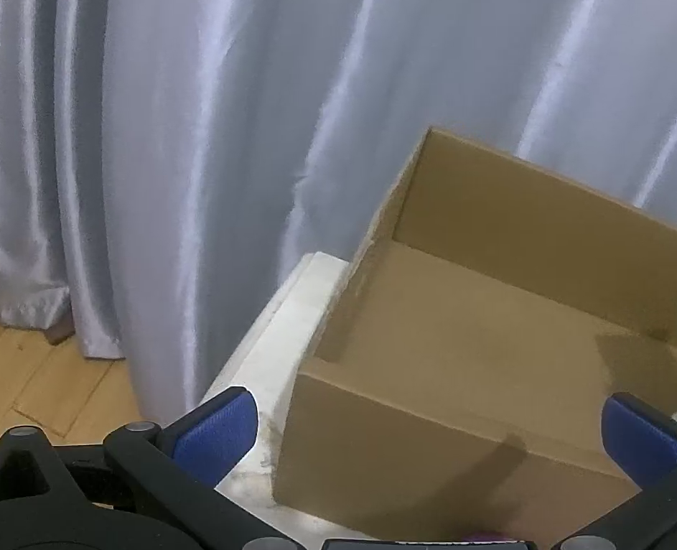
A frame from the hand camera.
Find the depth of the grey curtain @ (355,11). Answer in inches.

I'd estimate 18.1 in.

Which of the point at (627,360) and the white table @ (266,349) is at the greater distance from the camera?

the point at (627,360)

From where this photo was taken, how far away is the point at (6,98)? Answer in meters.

I'd estimate 0.571 m.

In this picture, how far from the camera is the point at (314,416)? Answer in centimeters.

About 21.5 cm.

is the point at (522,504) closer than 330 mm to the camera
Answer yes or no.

yes

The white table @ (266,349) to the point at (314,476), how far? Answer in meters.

Best guess: 0.124 m.

